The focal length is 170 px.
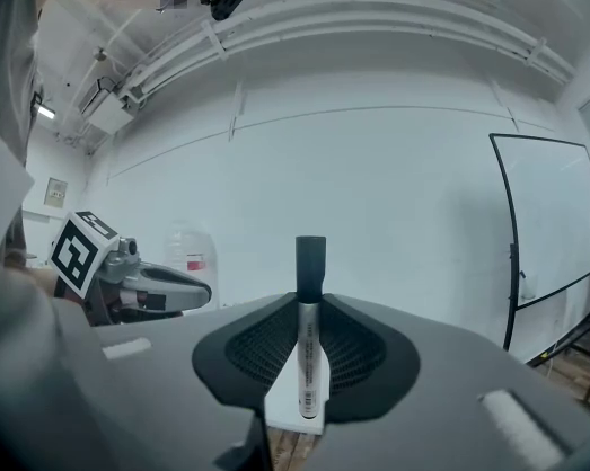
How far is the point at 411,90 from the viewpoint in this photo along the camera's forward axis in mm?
811

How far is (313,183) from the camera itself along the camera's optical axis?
997 millimetres

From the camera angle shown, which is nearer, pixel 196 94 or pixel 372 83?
pixel 372 83

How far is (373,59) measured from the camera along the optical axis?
898 millimetres

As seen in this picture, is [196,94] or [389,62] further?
[196,94]

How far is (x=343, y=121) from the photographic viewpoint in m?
0.955

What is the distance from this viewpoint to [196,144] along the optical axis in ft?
4.356

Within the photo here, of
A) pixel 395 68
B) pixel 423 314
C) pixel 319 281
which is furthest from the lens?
pixel 395 68

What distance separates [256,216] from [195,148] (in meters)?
0.956

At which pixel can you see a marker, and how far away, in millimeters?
(310,328), 104 millimeters

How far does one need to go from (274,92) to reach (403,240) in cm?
148.5

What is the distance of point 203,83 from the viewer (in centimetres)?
143.6

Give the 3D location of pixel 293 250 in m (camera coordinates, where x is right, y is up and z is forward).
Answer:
(-0.007, -0.090, 1.011)

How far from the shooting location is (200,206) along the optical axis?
1248 mm

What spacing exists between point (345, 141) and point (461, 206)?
2.734ft

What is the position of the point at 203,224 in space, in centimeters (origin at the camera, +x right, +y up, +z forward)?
(-68.8, 6.8, 122.3)

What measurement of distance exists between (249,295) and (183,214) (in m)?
0.864

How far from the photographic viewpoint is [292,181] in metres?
1.036
